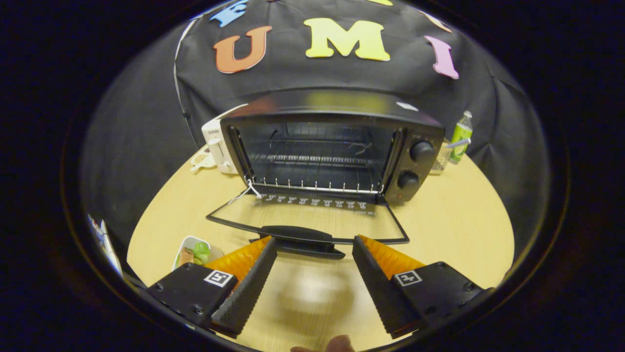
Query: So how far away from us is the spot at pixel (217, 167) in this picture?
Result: ~44.1 cm.
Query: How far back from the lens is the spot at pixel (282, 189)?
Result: ~32.7 cm.
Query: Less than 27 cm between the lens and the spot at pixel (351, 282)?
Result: Yep.
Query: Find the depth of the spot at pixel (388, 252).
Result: ~10.5 cm.
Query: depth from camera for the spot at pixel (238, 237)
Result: ~23.9 cm.
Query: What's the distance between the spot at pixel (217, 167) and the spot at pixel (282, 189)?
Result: ~28.8 cm.
